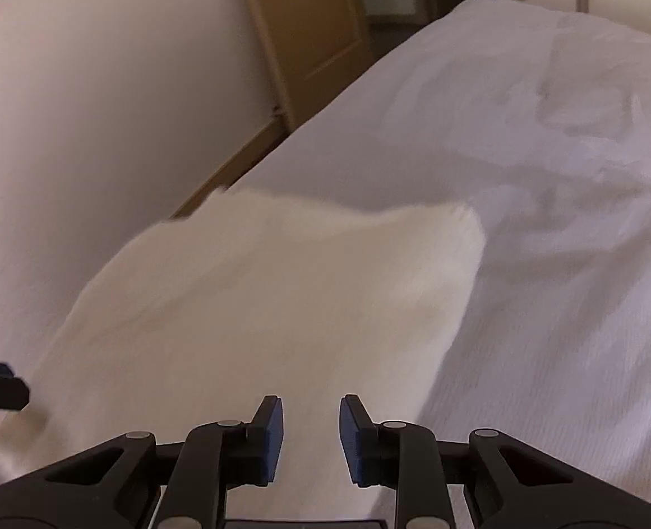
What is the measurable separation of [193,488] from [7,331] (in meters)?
1.20

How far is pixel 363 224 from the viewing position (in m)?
0.29

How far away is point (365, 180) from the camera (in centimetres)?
38.6

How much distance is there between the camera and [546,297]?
0.869 feet

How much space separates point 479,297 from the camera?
0.28 meters

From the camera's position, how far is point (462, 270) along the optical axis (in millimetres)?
269

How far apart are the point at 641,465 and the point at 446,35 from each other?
27.81 inches

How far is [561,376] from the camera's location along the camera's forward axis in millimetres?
225

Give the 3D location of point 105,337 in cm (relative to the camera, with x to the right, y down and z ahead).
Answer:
(-14.1, 4.4, 23.9)

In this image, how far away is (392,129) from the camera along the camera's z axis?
0.44 m

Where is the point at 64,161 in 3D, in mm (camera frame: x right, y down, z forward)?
(-724, -313, 989)

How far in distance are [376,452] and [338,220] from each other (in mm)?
219

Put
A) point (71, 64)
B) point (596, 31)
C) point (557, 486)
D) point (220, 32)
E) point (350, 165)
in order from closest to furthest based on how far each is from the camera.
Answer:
1. point (557, 486)
2. point (350, 165)
3. point (596, 31)
4. point (71, 64)
5. point (220, 32)

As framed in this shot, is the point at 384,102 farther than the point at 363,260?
Yes

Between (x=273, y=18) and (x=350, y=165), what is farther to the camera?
(x=273, y=18)

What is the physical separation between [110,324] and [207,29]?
4.776 ft

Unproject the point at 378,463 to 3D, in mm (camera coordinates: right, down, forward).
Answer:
(13, 47, 91)

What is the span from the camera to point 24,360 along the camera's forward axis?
957 mm

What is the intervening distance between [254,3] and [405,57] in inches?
44.69

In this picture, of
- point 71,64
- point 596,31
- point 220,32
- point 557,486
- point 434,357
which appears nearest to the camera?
point 557,486

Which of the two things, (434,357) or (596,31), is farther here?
(596,31)

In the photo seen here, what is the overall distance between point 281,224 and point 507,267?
0.555 feet

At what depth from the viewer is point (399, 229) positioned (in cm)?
28.2
